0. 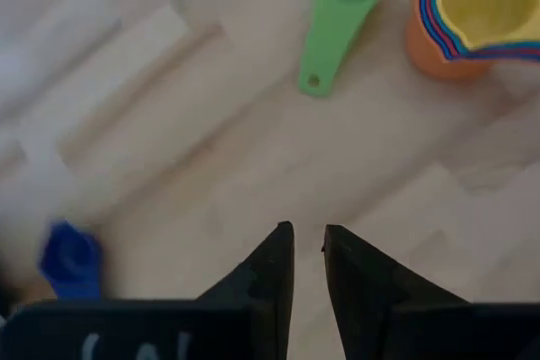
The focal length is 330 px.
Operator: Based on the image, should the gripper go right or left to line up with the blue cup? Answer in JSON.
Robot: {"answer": "left"}
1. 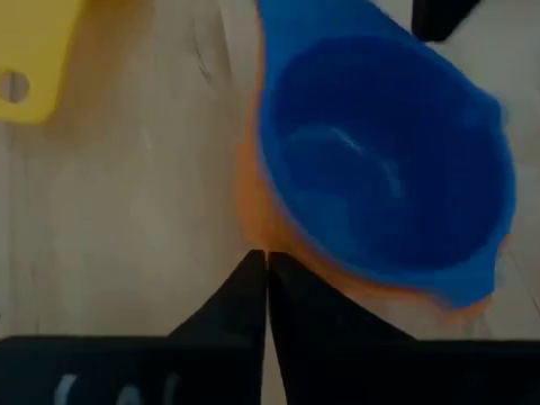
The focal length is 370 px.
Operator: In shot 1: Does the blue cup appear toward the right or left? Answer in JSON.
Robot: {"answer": "right"}
